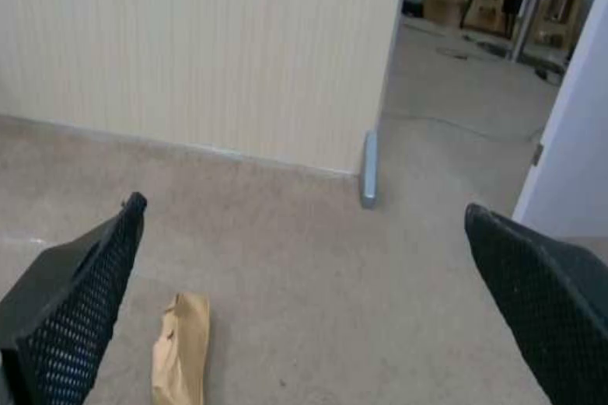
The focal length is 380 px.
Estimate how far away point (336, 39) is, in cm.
99.2
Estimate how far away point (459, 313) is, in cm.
76.6
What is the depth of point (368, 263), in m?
0.845
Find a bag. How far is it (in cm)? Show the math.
Position in the image: (181, 366)
Opposite edges: (151, 367), (205, 372)
Size in pixels = √((205 − 151)² + (372 − 367)²) = 54 px
True size ≈ 7.7 cm
Distance = focal length × true size / size in pixels = 380 × 7.7 / 54 = 54.2 cm
